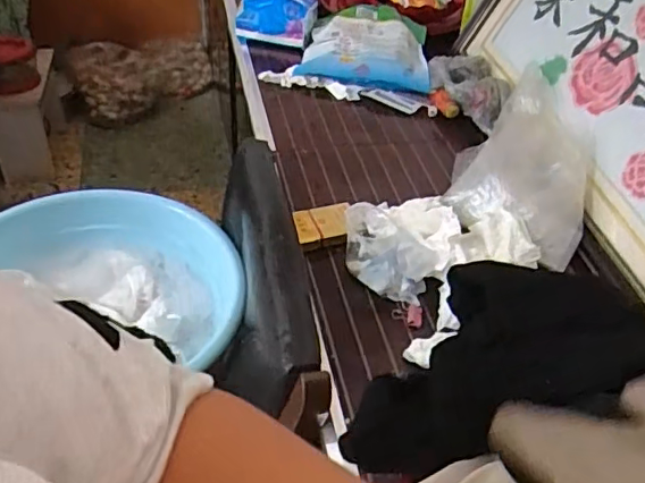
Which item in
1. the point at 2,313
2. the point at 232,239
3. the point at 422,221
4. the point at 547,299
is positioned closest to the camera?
the point at 2,313

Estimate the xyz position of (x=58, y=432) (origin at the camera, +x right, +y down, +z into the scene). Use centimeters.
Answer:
(-9.3, 6.7, 22.4)

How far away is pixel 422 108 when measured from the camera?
3.462ft

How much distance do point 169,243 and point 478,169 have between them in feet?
1.464

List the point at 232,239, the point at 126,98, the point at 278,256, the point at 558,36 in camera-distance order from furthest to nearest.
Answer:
the point at 126,98 → the point at 558,36 → the point at 232,239 → the point at 278,256

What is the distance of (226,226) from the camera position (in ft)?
2.811

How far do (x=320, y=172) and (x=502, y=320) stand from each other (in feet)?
1.839

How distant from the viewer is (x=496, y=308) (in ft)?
1.534

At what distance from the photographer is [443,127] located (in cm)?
103.5

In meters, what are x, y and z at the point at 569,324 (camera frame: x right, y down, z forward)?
(0.180, 0.061, 0.456)

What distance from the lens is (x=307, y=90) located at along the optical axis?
108.4cm

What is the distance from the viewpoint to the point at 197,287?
894mm

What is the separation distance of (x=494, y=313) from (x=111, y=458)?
30.6cm

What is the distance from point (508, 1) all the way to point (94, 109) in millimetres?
1851

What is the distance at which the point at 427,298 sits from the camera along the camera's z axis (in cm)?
74.0

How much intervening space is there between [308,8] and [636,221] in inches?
27.76

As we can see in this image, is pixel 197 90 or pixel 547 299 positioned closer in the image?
pixel 547 299

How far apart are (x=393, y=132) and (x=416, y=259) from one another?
33.9 centimetres

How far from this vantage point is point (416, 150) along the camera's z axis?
0.942 m

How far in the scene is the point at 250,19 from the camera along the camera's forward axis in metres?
1.176

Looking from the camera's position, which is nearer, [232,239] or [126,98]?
[232,239]

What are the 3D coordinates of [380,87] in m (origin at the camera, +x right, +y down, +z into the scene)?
(0.102, -0.269, 1.091)

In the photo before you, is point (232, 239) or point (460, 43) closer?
point (232, 239)
